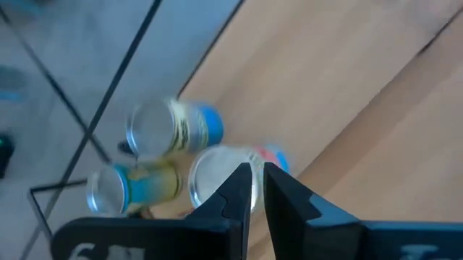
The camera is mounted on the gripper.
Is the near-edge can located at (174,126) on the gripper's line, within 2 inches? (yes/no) No.
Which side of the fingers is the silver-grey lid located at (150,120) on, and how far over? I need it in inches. 4 to the left
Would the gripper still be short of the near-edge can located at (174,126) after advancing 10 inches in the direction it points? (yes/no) No.
